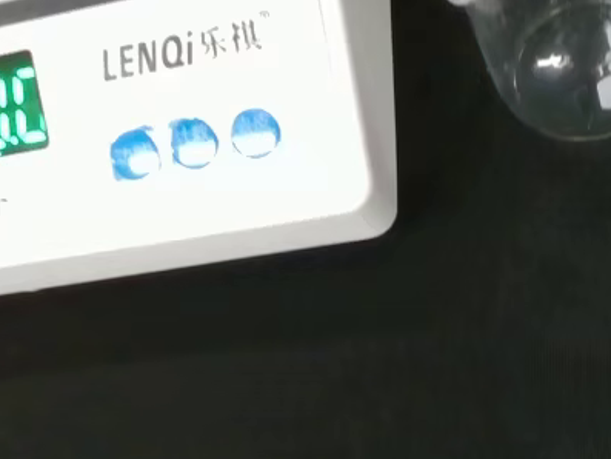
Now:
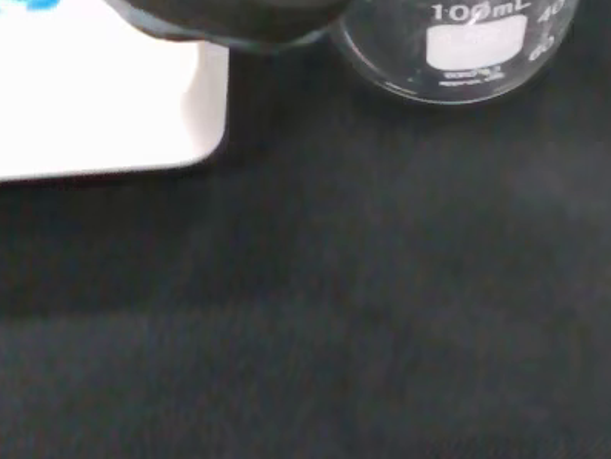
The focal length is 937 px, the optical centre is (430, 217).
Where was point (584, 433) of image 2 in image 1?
out of view
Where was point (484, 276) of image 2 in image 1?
[585, 303]
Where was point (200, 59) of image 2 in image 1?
[376, 175]
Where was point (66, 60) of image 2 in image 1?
[292, 188]
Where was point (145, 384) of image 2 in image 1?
[366, 387]
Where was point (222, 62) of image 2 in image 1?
[391, 163]
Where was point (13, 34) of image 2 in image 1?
[258, 173]
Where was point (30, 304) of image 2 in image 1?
[291, 334]
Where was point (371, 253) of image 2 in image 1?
[506, 288]
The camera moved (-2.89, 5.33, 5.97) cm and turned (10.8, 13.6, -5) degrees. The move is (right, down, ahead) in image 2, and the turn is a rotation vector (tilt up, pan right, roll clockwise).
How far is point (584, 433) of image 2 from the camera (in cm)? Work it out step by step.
Match in image 1: out of view, so can't triangulate
Estimated depth ≈ 14.3 cm
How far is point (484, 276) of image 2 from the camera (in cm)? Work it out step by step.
Match in image 1: (585, 303)
Lens distortion: small
Without the rotation = (585, 303) rotated by (-10.8, -13.6, 5) degrees = (346, 489)
Parallax in y = 489 - 276 = 213 px
Pixels from centre = 489 - 217 = 272 px
Depth = (focal length · move down - pixels from centre · move ahead) / parallax = (937 · 5.33 - 272 · 5.97) / 213 = (4994.21 - 1623.84) / 213 = 3370.37 / 213 = 15.8 cm
